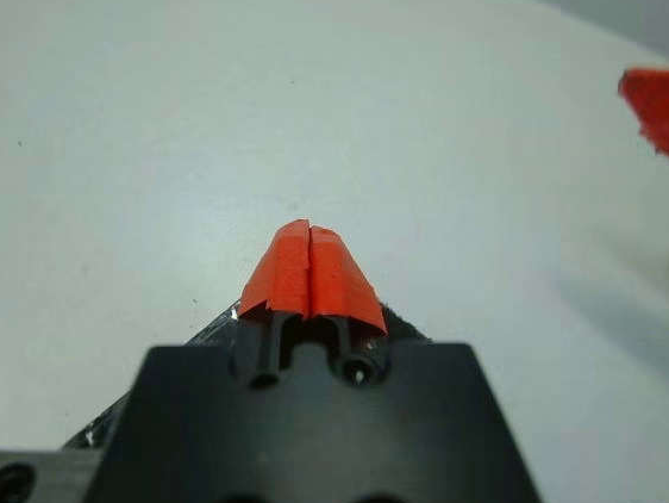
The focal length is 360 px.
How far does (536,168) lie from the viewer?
8.28 inches

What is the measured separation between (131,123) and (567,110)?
276 millimetres

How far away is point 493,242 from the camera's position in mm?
169

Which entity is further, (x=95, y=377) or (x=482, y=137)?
(x=482, y=137)

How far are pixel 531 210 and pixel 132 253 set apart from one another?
18.4 cm

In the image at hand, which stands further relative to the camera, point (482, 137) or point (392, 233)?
point (482, 137)

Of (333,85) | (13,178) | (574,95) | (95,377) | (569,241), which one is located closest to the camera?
(95,377)

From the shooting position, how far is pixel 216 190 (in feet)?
0.51

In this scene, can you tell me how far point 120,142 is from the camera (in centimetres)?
16.3

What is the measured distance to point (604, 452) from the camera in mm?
120

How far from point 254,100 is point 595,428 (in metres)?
0.21

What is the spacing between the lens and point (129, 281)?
122 mm

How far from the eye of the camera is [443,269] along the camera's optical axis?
0.502ft

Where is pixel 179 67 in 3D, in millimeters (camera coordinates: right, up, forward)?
(-91, 107, 207)

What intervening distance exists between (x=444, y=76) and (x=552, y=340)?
191 millimetres

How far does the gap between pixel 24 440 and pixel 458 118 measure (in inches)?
9.80

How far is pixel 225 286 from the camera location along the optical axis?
12.8 centimetres

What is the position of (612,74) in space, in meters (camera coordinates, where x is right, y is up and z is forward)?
(0.235, 0.150, 0.320)

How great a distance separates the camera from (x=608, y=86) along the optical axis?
30.1 centimetres

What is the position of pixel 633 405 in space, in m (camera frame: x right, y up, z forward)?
(0.109, -0.056, 0.133)

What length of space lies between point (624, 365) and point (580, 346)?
0.02m

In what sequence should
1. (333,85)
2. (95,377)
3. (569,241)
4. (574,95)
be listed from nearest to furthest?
(95,377)
(569,241)
(333,85)
(574,95)

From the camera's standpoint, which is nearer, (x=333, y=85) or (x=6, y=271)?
(x=6, y=271)
